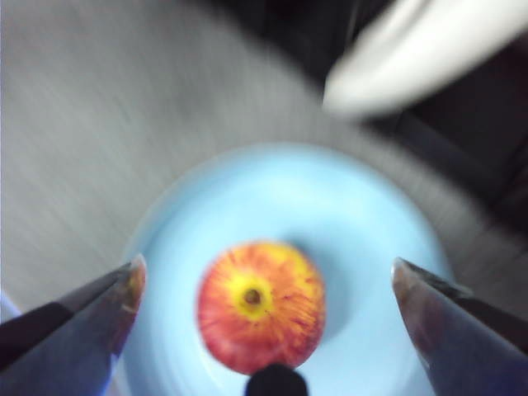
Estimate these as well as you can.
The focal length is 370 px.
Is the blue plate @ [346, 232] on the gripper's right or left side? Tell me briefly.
Should be right.
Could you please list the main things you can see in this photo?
Fruit, plate, gripper fingers, white object
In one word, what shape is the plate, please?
Round
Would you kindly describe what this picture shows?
A red and yellow fruit that looks like an apple sits on a light blue plate on a grey surface, with gripper fingers on either side and a blurry white object near the top right.
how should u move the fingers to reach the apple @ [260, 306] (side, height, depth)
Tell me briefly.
Shift 0.005m left, 0.039m down and 0.029m forward.
